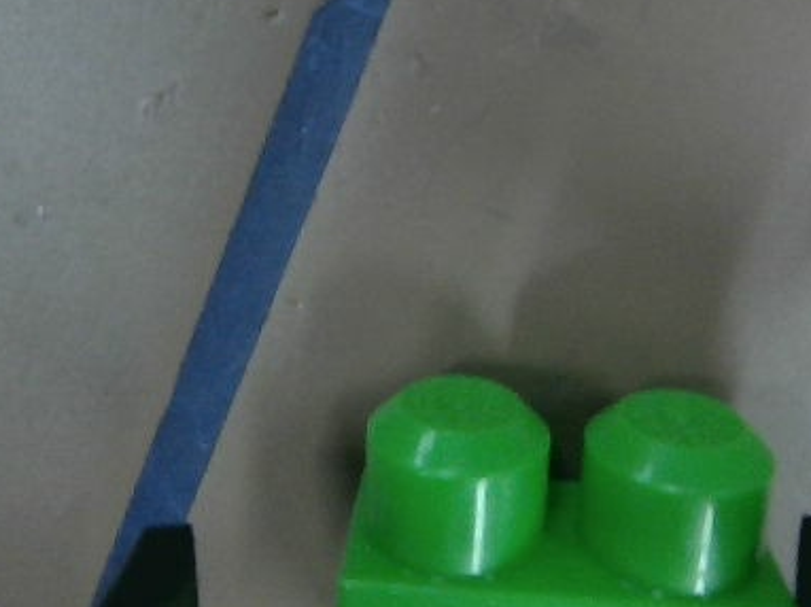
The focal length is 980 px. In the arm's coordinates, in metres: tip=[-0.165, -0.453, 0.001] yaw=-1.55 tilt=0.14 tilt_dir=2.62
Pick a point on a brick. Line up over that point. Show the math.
Brick: at (567, 552)
Where the gripper would land: (493, 551)
Gap right in the picture ≈ 0.011 m
Gap up in the picture ≈ 0.011 m
Picture right, in the arm's axes = (cos(yaw), sin(yaw)) = (cos(-1.55), sin(-1.55)) = (0.021, -1.000)
Picture up, in the arm's axes = (-sin(yaw), cos(yaw)) = (1.000, 0.021)
Move = gap right * picture right + gap up * picture up = 0.011 * (0.021, -1.000) + 0.011 * (1.000, 0.021) = (0.011, -0.011) m
Goal = tip + move = (-0.165, -0.453) + (0.011, -0.011) = (-0.154, -0.464) m
Length of the move = sqrt(0.011^2 + (-0.011)^2) = 0.016 m
Already lined up (within 0.02 m)? 0.016 < 0.02, so yes
